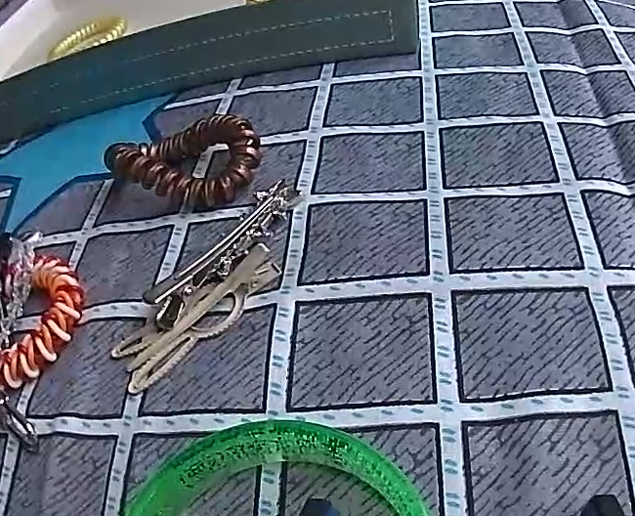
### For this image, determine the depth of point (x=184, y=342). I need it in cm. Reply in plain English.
17.0cm from the camera.

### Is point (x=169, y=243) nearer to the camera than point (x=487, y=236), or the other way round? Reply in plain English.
The closer one is point (x=487, y=236).

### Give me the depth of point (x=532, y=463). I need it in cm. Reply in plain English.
I'd estimate 12.3cm.

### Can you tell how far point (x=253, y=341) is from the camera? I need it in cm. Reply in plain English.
Depth: 16.5cm.

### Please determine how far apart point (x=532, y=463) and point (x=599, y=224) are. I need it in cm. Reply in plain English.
About 8.2cm, straight-line.

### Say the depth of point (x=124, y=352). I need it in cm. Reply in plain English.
Depth: 17.3cm.

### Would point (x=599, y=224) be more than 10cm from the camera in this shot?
Yes

